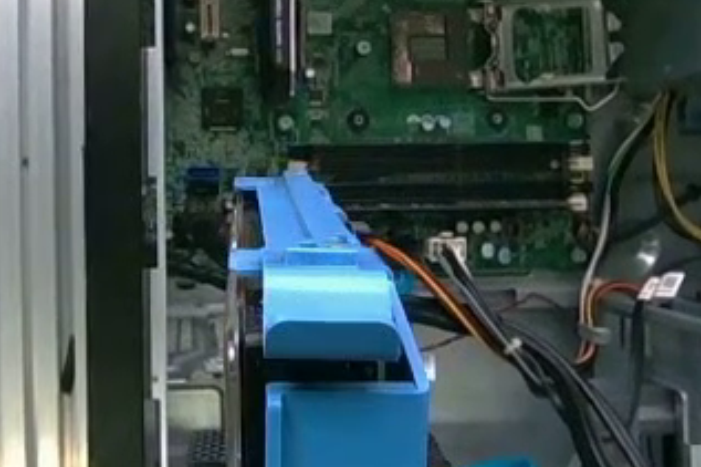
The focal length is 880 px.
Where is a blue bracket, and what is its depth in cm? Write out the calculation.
Location: (346, 443)
Edges: (266, 388), (424, 372)
Span in the image = √((424 − 266)² + (388 − 372)²) = 159 px
Actual span ≈ 2.0 cm
Distance = focal length × actual span ÷ span in the image = 880 × 2.0 ÷ 159 = 11.1 cm
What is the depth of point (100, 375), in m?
0.292
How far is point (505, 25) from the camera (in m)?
0.461
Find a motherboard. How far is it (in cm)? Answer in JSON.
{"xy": [383, 14], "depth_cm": 46.5}
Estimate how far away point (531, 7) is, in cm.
46.1
